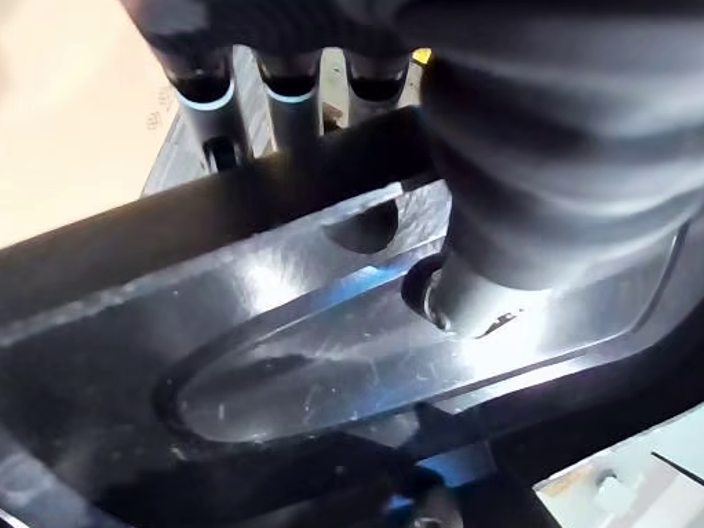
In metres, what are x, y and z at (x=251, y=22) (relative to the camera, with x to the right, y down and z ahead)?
(-0.016, -0.039, 0.072)

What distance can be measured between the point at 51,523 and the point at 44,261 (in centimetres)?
19.8

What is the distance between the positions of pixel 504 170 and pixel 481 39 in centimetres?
2.0

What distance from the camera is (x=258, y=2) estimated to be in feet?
0.22

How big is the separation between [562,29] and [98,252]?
0.11 meters

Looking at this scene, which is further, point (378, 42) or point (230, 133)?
point (230, 133)

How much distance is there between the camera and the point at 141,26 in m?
0.08

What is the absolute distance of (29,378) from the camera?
0.17 metres

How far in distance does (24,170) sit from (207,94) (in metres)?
0.35

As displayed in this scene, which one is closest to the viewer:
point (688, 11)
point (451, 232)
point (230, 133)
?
point (688, 11)

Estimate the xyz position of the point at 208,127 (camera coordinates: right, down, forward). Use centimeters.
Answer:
(-4.4, -4.2, 13.4)

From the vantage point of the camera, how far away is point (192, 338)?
192mm

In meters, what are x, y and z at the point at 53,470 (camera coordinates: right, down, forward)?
(-0.152, 0.105, 0.207)

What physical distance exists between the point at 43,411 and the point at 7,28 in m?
0.27

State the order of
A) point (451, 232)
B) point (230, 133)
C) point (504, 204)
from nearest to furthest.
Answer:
point (504, 204), point (451, 232), point (230, 133)

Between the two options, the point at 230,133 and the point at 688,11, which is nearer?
the point at 688,11

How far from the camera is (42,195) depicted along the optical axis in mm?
401

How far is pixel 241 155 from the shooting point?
155 mm

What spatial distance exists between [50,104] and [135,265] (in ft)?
1.13

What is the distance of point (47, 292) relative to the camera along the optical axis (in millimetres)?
104

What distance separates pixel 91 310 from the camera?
10.6 centimetres

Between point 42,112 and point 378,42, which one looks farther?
point 42,112

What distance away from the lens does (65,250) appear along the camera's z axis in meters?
0.11
